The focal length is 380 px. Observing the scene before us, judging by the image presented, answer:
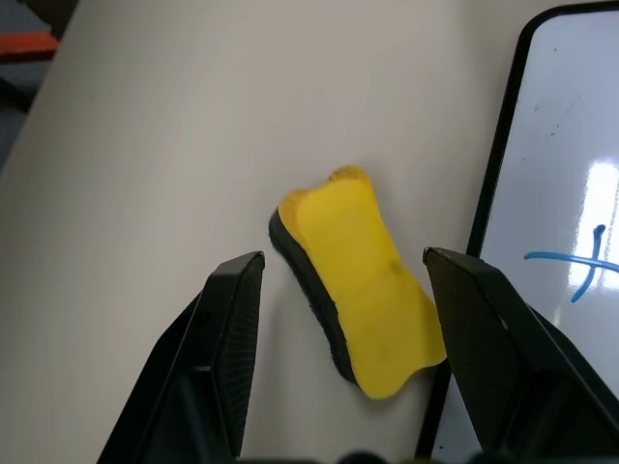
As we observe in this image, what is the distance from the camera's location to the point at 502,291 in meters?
0.07

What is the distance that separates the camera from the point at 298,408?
4.90 inches

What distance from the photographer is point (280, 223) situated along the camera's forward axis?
0.461 feet

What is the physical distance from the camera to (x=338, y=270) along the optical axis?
121 millimetres

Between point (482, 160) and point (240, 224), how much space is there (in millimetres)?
100

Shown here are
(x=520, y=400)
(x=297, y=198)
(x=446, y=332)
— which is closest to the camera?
(x=520, y=400)

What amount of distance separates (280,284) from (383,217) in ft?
0.16

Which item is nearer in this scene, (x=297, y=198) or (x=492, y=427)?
(x=492, y=427)

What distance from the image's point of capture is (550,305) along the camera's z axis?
12.0 centimetres

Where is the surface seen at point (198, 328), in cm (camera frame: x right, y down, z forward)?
(-1.9, 1.7, 6.8)

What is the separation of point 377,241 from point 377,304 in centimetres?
2.0

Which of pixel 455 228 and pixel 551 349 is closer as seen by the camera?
pixel 551 349

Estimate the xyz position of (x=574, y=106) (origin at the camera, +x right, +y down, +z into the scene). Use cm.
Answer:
(9.6, -4.5, 13.5)

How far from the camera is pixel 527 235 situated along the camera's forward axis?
0.13 m

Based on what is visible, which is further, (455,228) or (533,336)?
(455,228)

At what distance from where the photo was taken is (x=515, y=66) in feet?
0.49

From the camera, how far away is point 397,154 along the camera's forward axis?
0.510ft

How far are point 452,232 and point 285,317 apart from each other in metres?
0.07

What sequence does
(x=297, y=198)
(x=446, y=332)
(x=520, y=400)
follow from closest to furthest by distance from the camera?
1. (x=520, y=400)
2. (x=446, y=332)
3. (x=297, y=198)

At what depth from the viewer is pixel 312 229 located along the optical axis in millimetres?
124

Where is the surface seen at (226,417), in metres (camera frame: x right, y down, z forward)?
(-0.014, 0.033, 0.066)

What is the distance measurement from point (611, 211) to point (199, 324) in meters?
0.13
